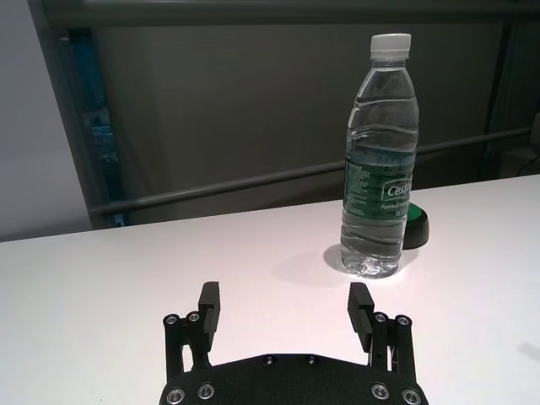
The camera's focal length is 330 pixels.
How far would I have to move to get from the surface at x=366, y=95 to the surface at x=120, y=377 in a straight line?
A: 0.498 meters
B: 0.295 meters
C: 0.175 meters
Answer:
B
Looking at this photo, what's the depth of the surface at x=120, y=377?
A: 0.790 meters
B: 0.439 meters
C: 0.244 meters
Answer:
C
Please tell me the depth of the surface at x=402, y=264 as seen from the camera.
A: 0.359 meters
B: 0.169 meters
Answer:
A
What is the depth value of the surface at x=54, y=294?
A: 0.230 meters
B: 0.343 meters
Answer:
B
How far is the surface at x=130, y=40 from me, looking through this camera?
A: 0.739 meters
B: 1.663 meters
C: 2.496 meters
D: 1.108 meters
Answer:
A
